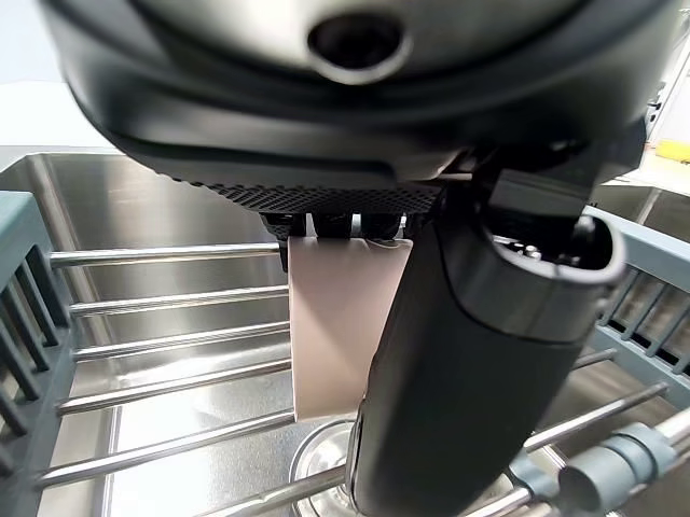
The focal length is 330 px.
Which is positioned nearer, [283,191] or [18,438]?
[283,191]

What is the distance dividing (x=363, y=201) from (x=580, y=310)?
0.057m

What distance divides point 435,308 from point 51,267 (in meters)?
0.181

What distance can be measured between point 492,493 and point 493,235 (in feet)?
0.385

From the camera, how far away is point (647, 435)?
117 mm

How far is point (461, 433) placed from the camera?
0.255 ft

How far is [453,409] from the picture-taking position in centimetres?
7.6

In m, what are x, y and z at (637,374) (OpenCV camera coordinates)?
(0.197, 0.073, 0.233)

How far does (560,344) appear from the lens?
0.065m

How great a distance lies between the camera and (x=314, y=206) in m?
0.098

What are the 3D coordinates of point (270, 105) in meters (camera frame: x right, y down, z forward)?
(-0.014, -0.027, 0.052)

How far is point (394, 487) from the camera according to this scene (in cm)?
9.2

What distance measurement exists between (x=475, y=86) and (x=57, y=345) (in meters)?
0.201

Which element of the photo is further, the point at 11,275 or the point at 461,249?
the point at 11,275

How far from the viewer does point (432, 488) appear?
87 millimetres

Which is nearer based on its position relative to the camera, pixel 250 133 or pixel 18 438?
pixel 250 133

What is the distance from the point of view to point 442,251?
0.222ft

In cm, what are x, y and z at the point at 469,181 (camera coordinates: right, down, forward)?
(2.3, -1.9, 6.9)

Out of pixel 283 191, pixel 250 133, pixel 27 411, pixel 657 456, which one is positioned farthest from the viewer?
pixel 27 411

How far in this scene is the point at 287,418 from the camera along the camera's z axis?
144 mm

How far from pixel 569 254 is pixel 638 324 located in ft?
0.749

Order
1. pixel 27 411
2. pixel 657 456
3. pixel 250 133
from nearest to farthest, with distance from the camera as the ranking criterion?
pixel 250 133
pixel 657 456
pixel 27 411
